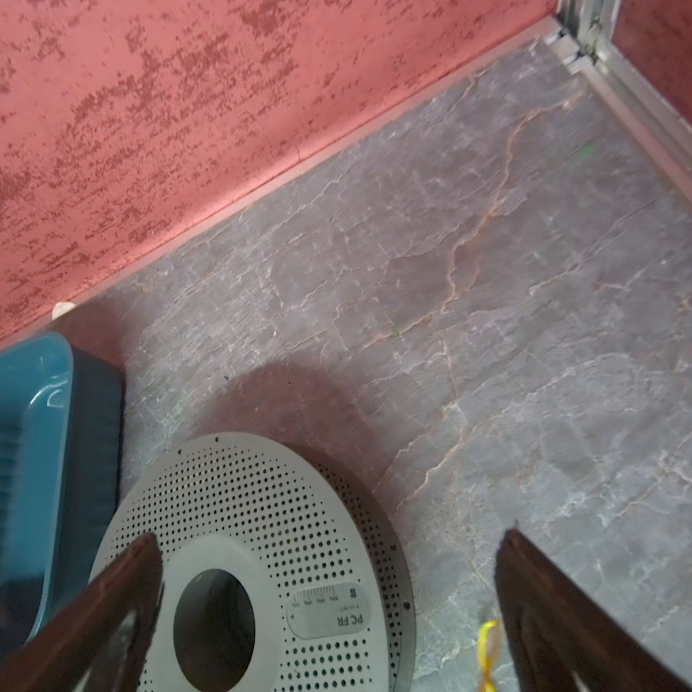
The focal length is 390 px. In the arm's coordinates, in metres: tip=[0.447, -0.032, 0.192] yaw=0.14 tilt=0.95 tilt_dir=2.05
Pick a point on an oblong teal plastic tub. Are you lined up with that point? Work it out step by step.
Oblong teal plastic tub: pixel (23, 506)
Spot straight below the gripper: (437, 530)
Error right in the picture ~ -0.404 m
Error up in the picture ~ 0.017 m
Picture right, in the arm's axes = (cos(yaw), sin(yaw)) = (cos(0.14), sin(0.14)) = (0.990, 0.140)
Picture up, in the arm's axes = (-sin(yaw), cos(yaw)) = (-0.140, 0.990)
Move = error right * picture right + error up * picture up = -0.404 * (0.990, 0.140) + 0.017 * (-0.140, 0.990) = (-0.402, -0.040) m
New position = tip + move = (0.447, -0.032) + (-0.402, -0.040) = (0.045, -0.072) m
Length of the move = sqrt((-0.402)**2 + (-0.040)**2) = 0.404 m
Lined up (within 0.02 m)? 0.404 >= 0.02, so no
